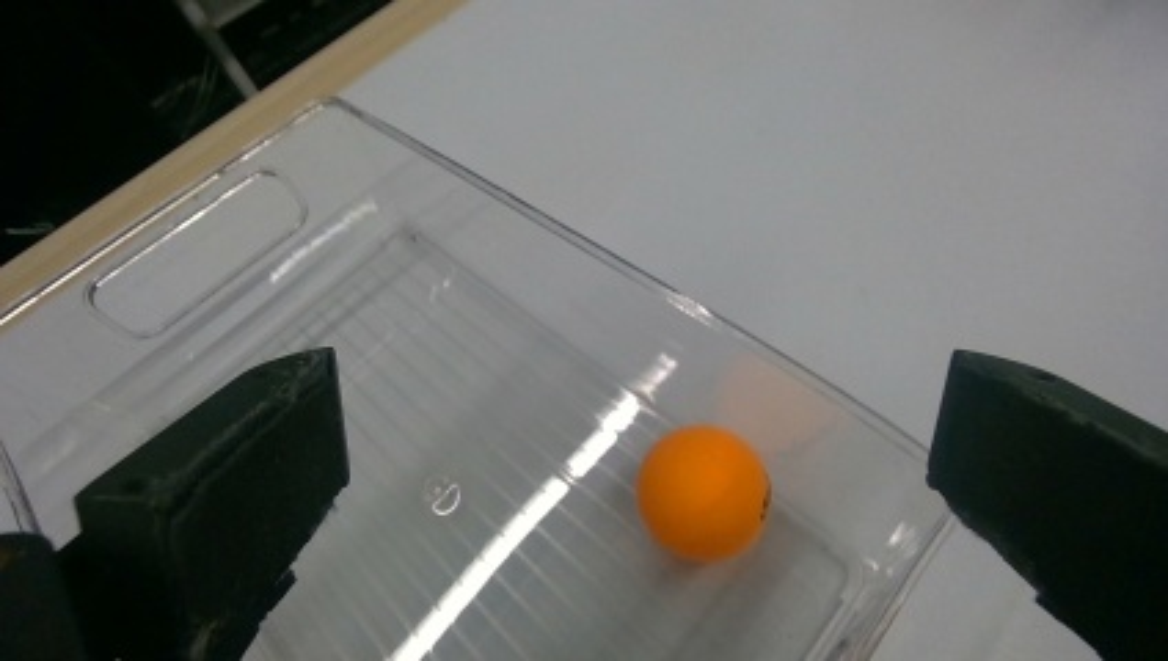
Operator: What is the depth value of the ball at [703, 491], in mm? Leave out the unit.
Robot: 168
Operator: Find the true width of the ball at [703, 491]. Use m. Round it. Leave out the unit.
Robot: 0.04
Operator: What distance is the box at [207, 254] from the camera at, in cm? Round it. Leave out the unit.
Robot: 31
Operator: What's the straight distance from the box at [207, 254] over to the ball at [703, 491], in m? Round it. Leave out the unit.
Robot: 0.28
